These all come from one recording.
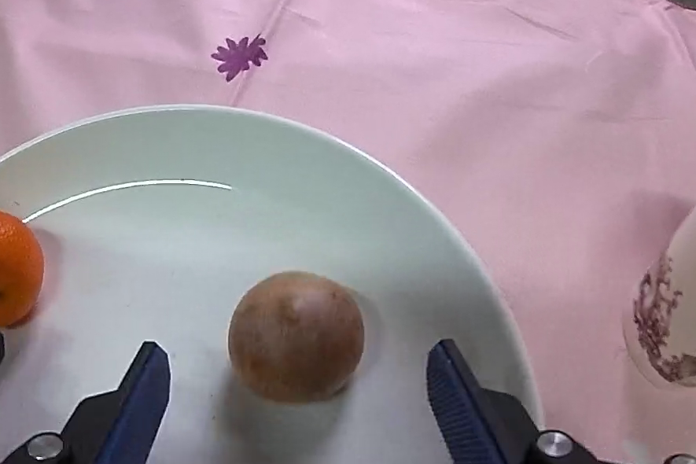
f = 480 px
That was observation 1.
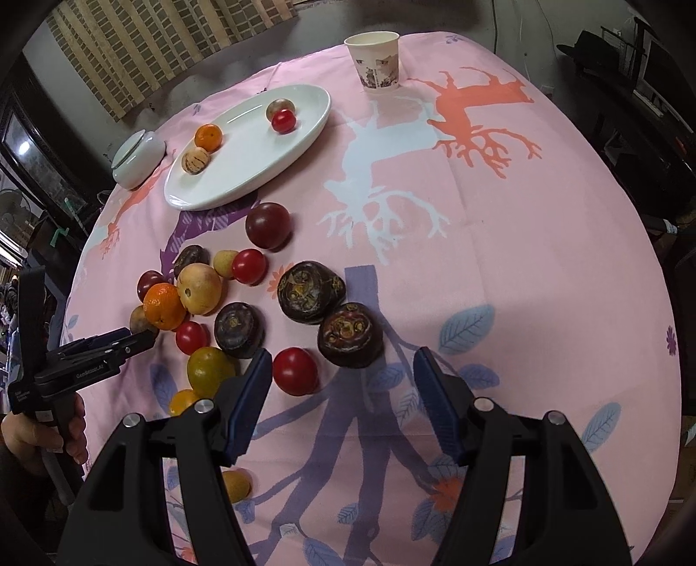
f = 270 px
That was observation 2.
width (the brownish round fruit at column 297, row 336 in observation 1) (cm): 4.1
